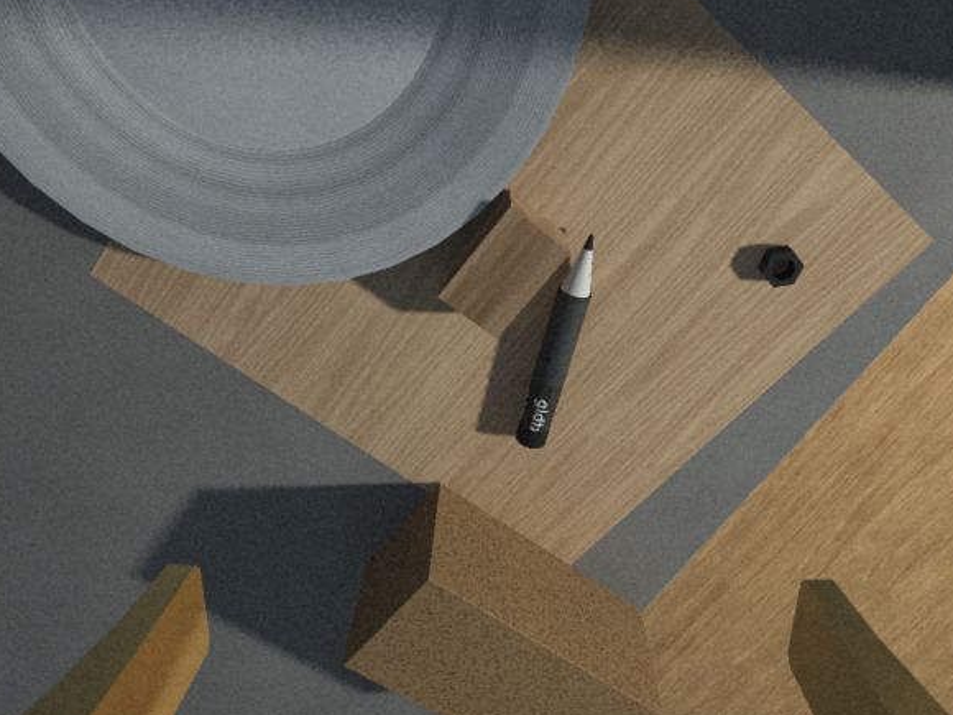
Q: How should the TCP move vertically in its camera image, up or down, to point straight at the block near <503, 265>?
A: up
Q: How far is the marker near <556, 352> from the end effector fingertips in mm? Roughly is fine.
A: approx. 226 millimetres
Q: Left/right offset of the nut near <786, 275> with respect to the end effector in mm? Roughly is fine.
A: right 128 millimetres
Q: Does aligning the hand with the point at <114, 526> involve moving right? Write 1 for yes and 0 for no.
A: 0
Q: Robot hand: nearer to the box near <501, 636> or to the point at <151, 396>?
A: the box near <501, 636>
